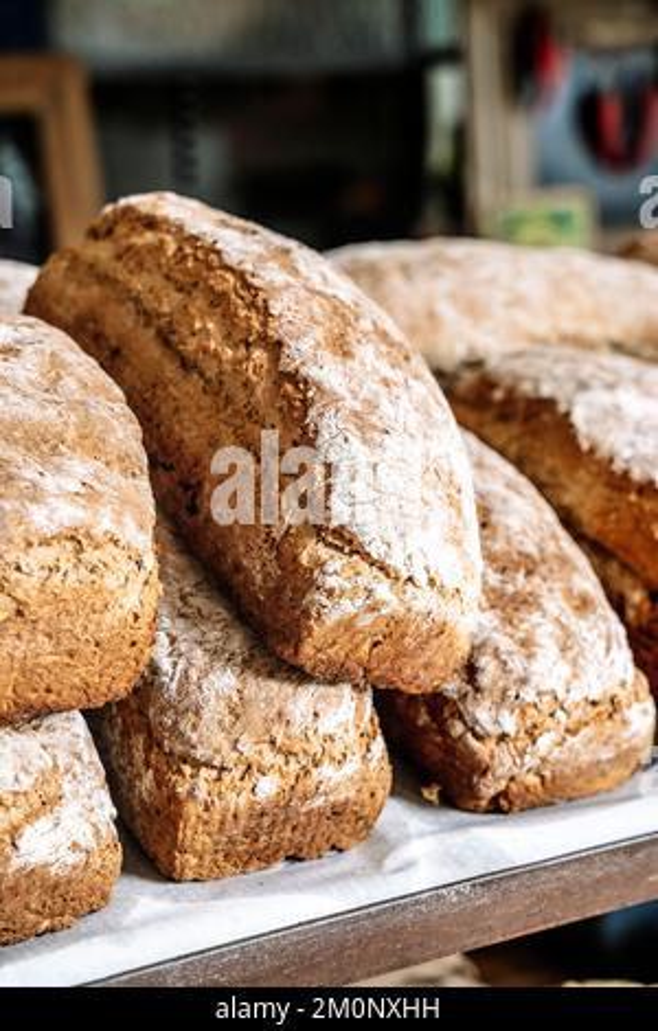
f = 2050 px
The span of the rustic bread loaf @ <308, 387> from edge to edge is 11.7 cm.
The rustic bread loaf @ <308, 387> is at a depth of 81.1 cm.
